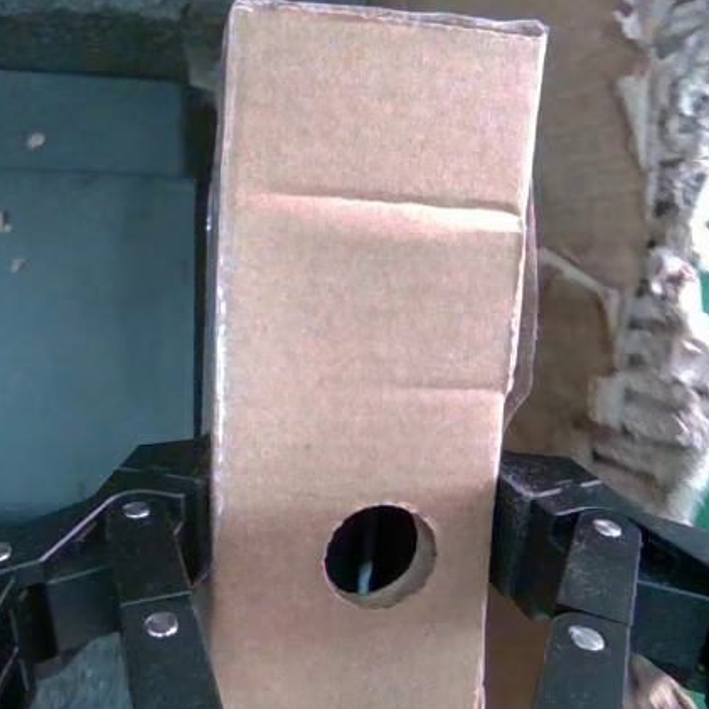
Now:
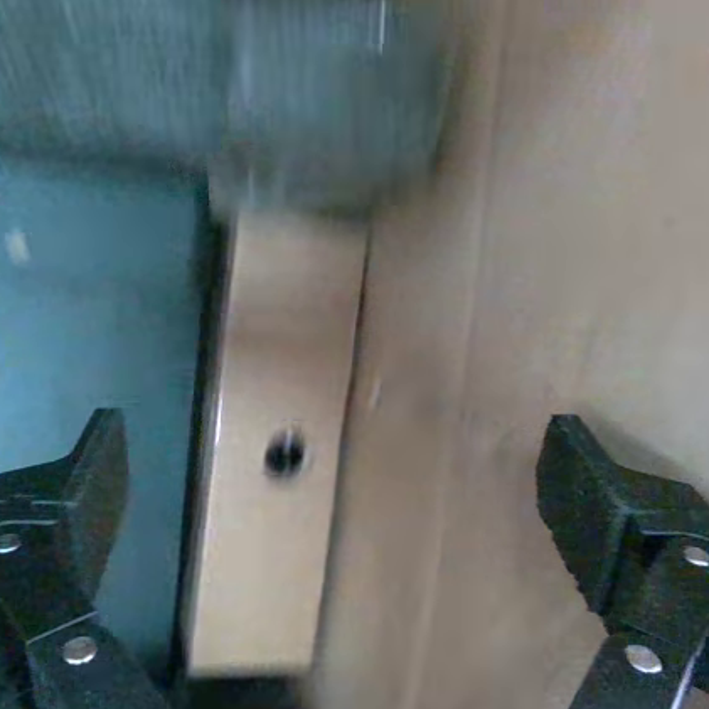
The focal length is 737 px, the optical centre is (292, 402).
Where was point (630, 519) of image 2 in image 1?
on the gripper
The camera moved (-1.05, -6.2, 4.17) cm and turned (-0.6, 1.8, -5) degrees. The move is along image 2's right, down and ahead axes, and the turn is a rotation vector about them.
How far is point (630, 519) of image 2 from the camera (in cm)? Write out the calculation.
In image 1: it moves with the camera, so can't triangulate
Depth: about 11.7 cm
